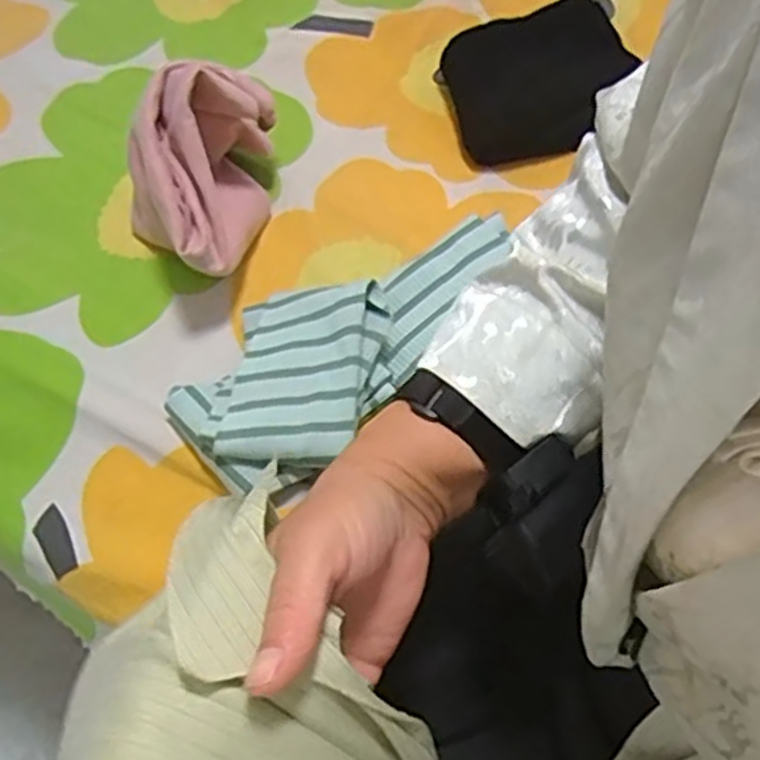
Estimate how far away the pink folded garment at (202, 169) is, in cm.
66.6
